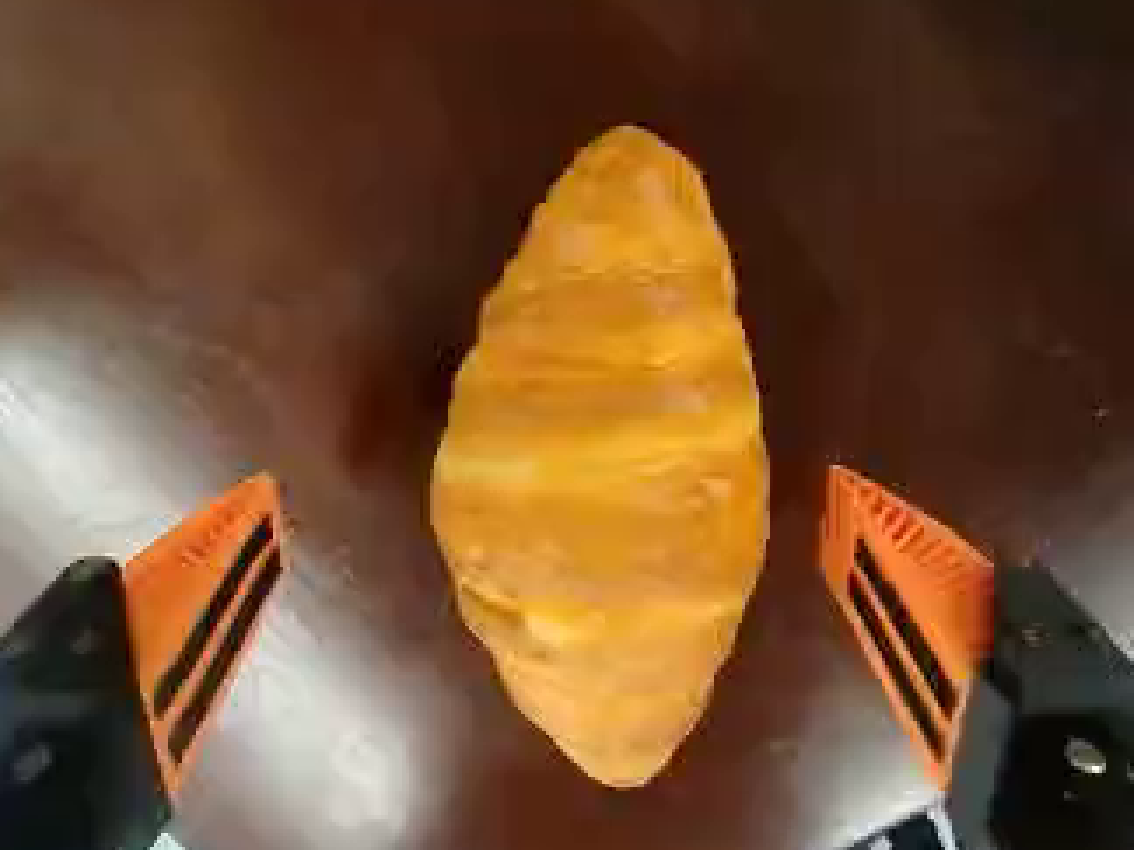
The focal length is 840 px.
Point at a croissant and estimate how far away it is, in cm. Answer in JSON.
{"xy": [600, 473], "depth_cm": 14.9}
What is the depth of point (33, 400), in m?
0.200
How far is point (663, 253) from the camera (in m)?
0.148
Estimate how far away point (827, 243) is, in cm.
17.7
